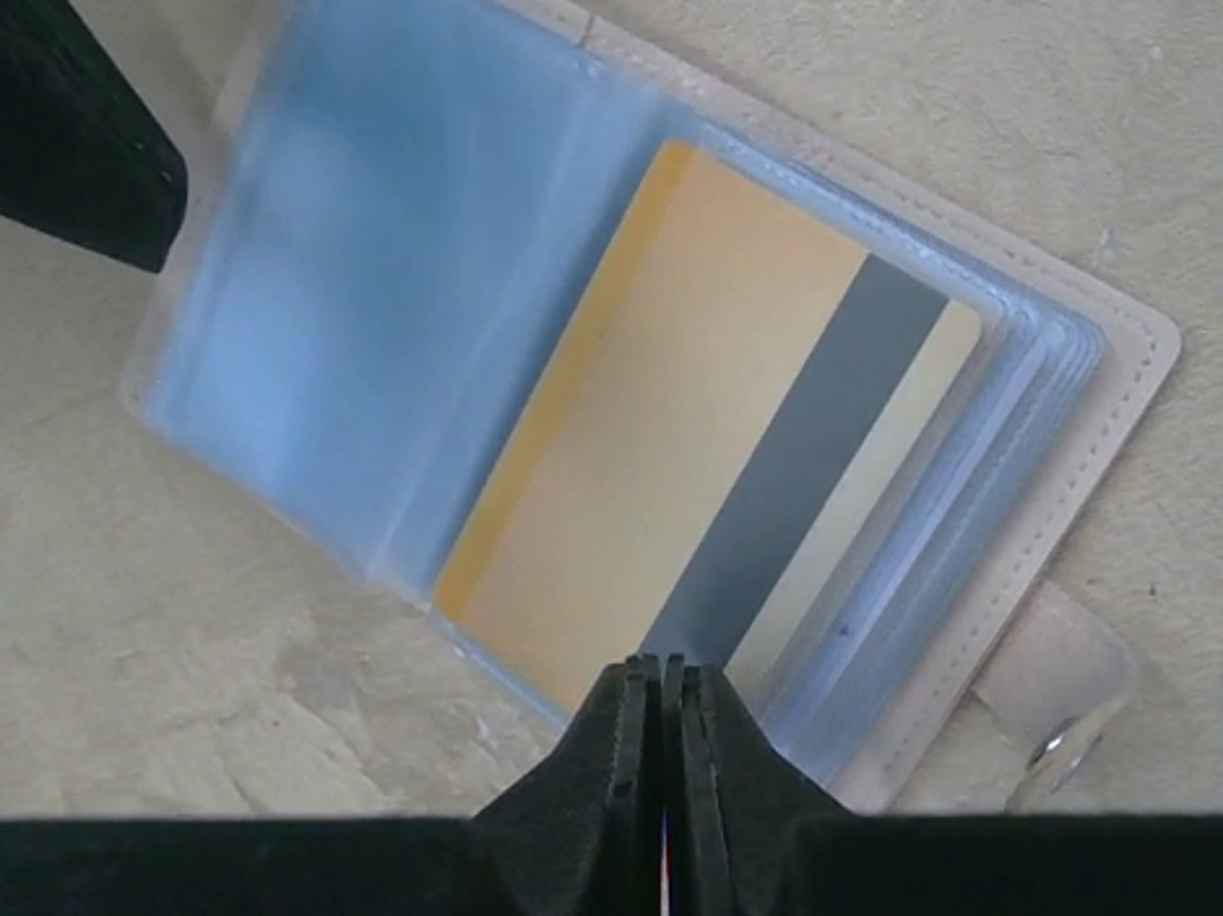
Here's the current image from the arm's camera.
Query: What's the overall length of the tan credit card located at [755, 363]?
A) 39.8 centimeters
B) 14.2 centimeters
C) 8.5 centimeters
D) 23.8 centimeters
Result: C
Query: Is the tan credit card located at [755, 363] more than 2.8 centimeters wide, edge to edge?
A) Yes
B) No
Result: A
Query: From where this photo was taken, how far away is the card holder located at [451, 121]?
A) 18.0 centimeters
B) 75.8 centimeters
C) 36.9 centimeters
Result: A
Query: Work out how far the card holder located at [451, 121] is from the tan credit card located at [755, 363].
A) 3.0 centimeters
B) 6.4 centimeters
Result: B
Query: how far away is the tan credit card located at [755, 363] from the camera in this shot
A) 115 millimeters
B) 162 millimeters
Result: B
